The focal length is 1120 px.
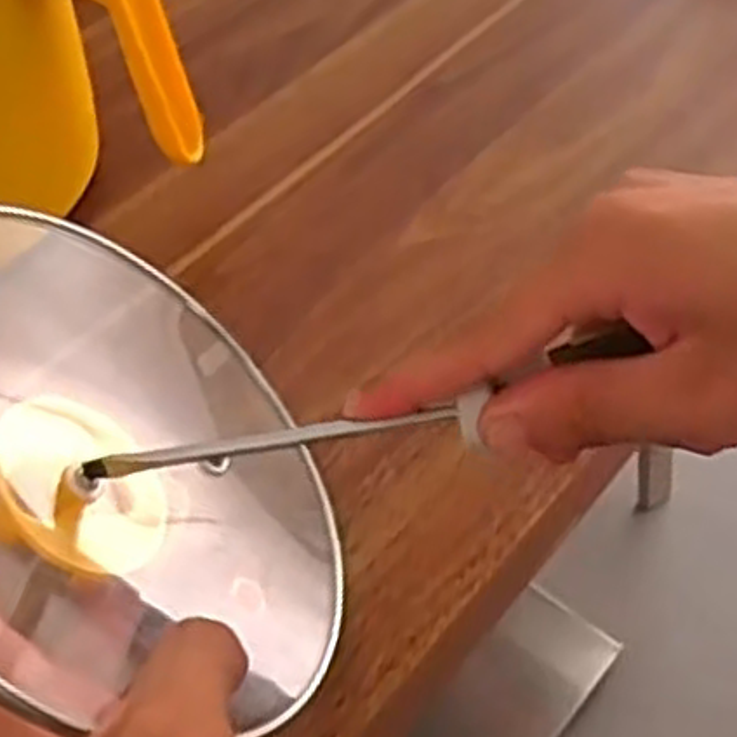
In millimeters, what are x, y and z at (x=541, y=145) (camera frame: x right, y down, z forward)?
(74, -96, 477)

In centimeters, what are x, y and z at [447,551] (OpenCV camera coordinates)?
(2.4, 5.5, 34.7)

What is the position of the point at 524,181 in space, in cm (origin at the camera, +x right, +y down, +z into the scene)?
(6.4, -7.8, 46.1)

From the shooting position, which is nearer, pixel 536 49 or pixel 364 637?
pixel 364 637

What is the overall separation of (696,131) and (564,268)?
0.256 metres

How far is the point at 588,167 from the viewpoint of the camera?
0.468m

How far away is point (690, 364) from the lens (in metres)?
0.257

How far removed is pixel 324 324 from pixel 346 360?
0.068 feet

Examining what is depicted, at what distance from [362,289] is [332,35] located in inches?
7.29

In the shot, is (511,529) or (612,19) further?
(612,19)

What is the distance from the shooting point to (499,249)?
17.14 inches

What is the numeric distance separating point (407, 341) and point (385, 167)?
10.2 centimetres

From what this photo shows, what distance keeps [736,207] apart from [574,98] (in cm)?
25.6

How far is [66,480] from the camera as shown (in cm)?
30.0

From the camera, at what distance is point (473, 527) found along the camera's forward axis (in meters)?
0.351

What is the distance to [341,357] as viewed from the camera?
0.404 m

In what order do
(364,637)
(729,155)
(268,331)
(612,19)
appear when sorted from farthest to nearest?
(612,19)
(729,155)
(268,331)
(364,637)

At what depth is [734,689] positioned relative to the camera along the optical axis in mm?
1067

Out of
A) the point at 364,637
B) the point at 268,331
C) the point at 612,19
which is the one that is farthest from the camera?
the point at 612,19

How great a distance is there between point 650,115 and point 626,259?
257 millimetres

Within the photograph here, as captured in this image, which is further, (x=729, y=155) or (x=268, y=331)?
(x=729, y=155)

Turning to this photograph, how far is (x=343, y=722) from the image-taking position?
0.315 meters

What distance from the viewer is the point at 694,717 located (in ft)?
3.516
